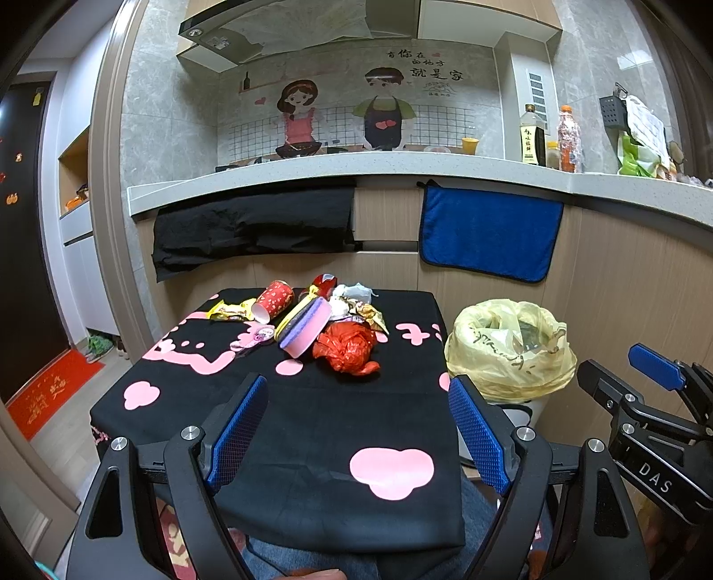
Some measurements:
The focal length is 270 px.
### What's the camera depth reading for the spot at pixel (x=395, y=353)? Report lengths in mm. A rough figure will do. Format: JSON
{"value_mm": 444}

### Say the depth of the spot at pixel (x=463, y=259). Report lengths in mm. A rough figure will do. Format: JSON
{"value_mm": 629}

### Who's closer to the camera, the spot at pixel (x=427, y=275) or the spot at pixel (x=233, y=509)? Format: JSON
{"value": "spot at pixel (x=233, y=509)"}

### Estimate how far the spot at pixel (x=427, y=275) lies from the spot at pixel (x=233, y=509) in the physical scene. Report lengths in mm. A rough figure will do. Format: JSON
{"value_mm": 619}

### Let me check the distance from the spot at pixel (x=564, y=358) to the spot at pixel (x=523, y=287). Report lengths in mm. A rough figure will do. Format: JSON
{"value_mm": 311}

